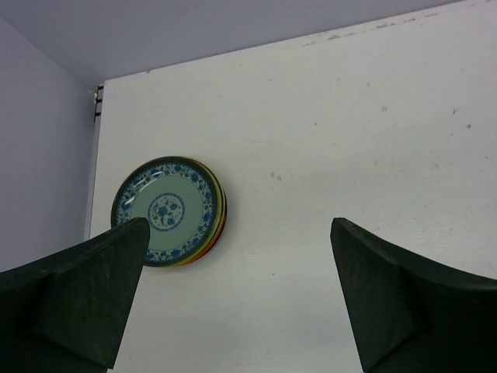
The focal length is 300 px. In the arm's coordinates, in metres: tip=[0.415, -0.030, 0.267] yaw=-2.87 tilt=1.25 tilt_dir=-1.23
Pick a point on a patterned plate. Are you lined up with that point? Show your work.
Patterned plate: pixel (172, 190)
Going straight down, the gripper lands at: (290, 273)
Gap right in the picture ≈ -0.153 m
Gap up in the picture ≈ 0.109 m
Picture right, in the arm's axes = (cos(yaw), sin(yaw)) = (cos(-2.87), sin(-2.87)) = (-0.963, -0.268)
Picture up, in the arm's axes = (-sin(yaw), cos(yaw)) = (0.268, -0.963)
Move = gap right × picture right + gap up × picture up = -0.153 × (-0.963, -0.268) + 0.109 × (0.268, -0.963) = (0.177, -0.064) m
Target = tip + move = (0.415, -0.030) + (0.177, -0.064) = (0.592, -0.094) m
Length of the move = √(0.177² + (-0.064)²) = 0.188 m
Lined up (within 0.02 m)? 0.188 ≥ 0.02, so no
